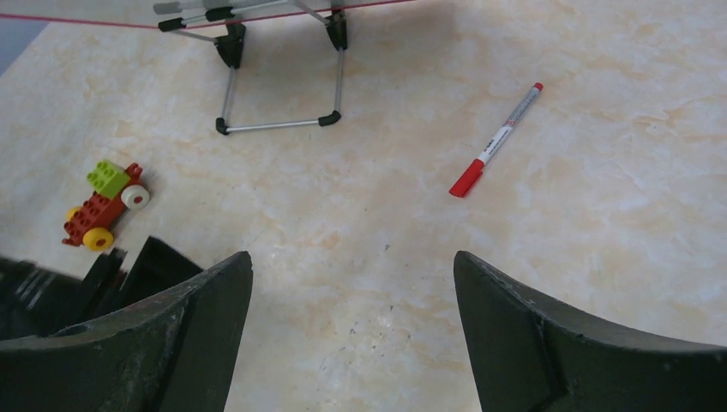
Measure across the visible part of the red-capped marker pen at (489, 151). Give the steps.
Real size ≈ 14.0 cm
Opposite edges: (455, 195), (542, 87)
Size in the image = √((542 − 455)² + (195 − 87)²) = 139 px
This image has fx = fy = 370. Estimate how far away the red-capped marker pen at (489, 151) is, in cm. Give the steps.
Distance = focal length × real size ÷ size in the image = 370 × 14.0 ÷ 139 = 37.3 cm
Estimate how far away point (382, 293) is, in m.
0.341
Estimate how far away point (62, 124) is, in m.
0.537
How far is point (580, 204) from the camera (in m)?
0.323
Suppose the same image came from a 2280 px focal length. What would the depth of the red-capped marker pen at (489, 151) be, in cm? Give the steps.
Distance = focal length × real size ÷ size in the image = 2280 × 14.0 ÷ 139 = 229.6 cm
